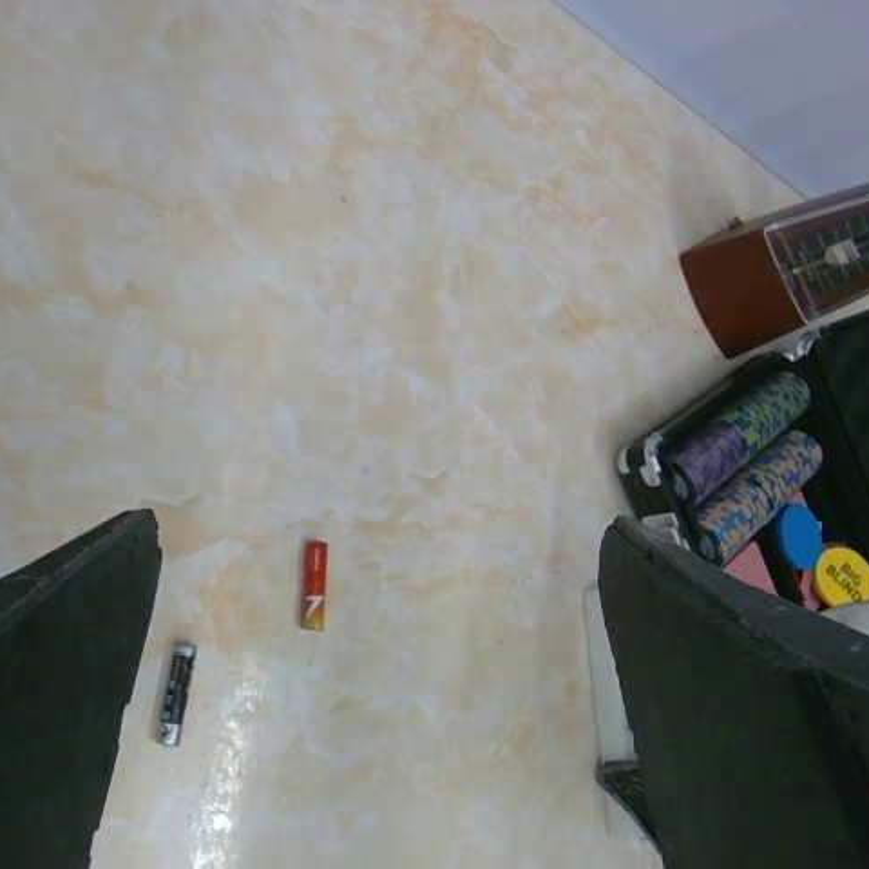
L/R of the black battery seen at [176, 692] w.r.t. gripper = Left.
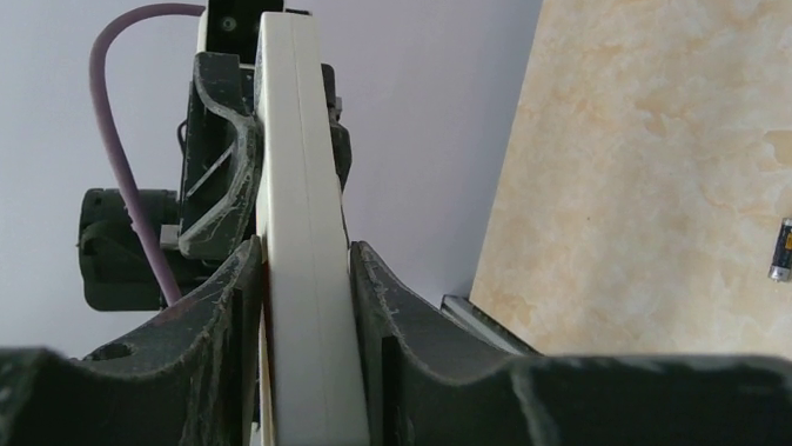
L/R of the battery seen at [786, 250] w.r.t. gripper = Right.
